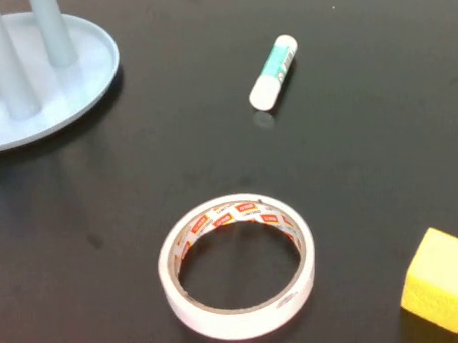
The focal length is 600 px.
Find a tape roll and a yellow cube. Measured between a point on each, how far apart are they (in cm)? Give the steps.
Tape roll: pixel (257, 320), depth ≈ 34.6 cm
Yellow cube: pixel (445, 270), depth ≈ 34.1 cm
Gap in the image plane ≈ 10.9 cm
Depth gap = 34.6 - 34.1 = 0.5 cm
Straight-line distance = sqrt(gap in the image plane^2 + depth gap^2) = sqrt(10.9^2 + 0.5^2) = 10.9 cm
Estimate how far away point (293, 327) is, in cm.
35.8
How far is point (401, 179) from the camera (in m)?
0.449
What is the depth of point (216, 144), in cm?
47.7
